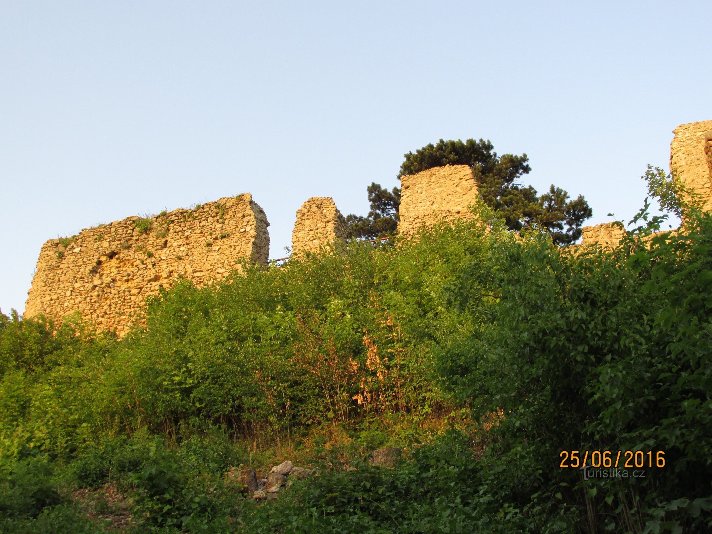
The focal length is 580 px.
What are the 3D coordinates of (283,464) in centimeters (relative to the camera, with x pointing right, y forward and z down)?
(-84, 677, 230)

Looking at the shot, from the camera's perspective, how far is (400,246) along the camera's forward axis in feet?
37.6

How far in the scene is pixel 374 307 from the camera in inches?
368

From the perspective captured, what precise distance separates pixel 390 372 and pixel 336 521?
3726 millimetres

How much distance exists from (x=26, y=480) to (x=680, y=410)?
19.8 feet

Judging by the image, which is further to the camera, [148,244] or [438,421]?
[148,244]

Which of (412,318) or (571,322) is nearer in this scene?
(571,322)

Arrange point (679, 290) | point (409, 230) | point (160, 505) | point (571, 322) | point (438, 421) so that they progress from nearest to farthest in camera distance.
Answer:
point (679, 290) → point (571, 322) → point (160, 505) → point (438, 421) → point (409, 230)

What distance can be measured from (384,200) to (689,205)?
17554 millimetres

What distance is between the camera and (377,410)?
8.41 m

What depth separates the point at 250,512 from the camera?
17.5 ft

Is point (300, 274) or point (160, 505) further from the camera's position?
point (300, 274)

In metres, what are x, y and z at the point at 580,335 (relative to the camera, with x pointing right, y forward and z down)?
(1.73, 4.46, 0.53)

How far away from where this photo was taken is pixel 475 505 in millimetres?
4934

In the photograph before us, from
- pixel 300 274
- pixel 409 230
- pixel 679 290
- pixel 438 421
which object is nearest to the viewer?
pixel 679 290

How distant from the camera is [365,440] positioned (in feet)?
23.9

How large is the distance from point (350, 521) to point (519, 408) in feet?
5.80

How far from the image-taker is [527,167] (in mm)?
23672

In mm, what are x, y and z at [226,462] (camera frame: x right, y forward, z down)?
(-1580, 7066, 2388)

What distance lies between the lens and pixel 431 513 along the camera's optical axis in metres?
4.96

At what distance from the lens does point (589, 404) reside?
4035 mm

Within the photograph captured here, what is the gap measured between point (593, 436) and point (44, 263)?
15.1 m

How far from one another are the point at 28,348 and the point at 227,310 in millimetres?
5389
